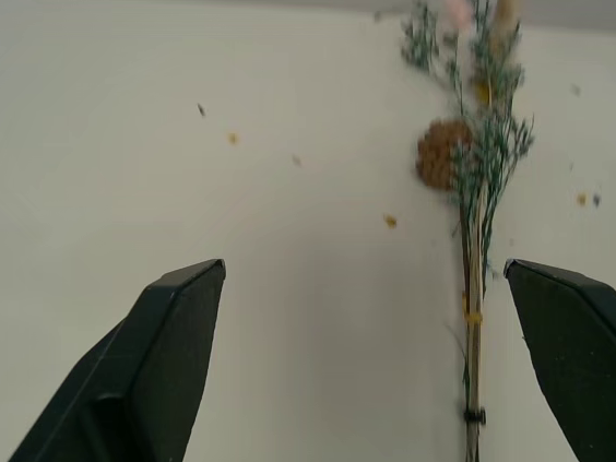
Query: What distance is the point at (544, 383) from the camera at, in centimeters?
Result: I'd say 8.6 centimeters.
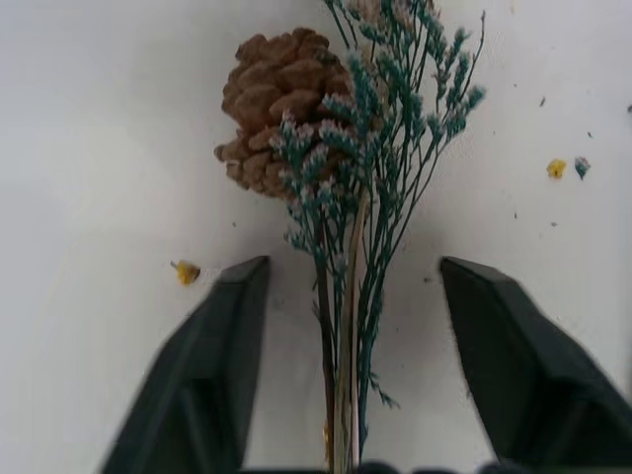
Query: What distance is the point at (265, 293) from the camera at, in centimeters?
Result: I'd say 10.8 centimeters.
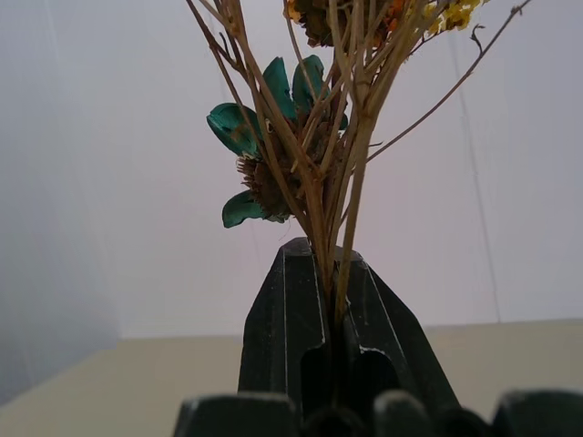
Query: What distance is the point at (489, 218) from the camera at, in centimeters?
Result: I'd say 53.3 centimeters.
